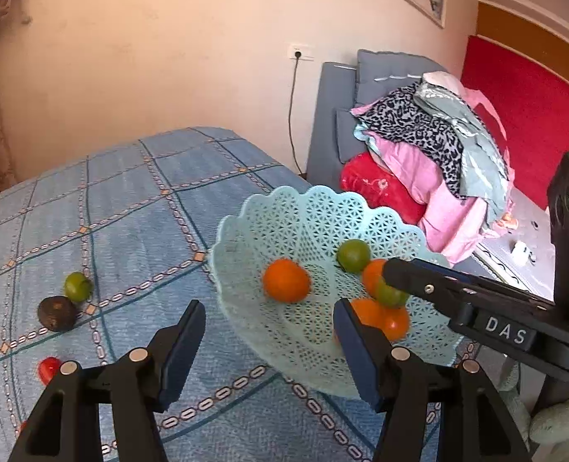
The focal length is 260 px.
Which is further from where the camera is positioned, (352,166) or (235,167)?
(352,166)

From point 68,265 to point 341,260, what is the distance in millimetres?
301

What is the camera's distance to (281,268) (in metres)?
0.199

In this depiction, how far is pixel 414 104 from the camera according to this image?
1222 millimetres

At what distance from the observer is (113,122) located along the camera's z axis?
87.1cm

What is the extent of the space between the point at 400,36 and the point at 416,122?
1048 mm

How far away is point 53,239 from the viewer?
0.231m

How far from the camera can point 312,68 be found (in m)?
1.302

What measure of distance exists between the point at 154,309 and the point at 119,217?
6.03 inches

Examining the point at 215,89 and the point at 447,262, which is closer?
the point at 447,262

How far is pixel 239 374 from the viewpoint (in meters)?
0.168

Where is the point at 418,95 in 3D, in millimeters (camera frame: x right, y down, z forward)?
(774, -772, 1170)

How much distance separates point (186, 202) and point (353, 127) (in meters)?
1.317

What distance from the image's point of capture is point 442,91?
1.119m

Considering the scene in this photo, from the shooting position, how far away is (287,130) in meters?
1.494

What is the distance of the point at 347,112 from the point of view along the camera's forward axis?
54.02 inches

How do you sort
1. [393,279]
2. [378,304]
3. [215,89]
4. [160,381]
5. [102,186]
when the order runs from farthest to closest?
[215,89] > [102,186] > [378,304] > [393,279] > [160,381]

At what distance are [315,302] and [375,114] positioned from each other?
1.412m

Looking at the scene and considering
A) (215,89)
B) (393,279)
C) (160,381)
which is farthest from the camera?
(215,89)

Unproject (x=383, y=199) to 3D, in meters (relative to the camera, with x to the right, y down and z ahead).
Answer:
(0.528, -0.171, 1.292)

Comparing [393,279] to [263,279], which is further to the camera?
[263,279]

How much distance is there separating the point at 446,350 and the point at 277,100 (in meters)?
1.447

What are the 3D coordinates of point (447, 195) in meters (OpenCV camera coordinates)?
(0.737, -0.164, 0.979)
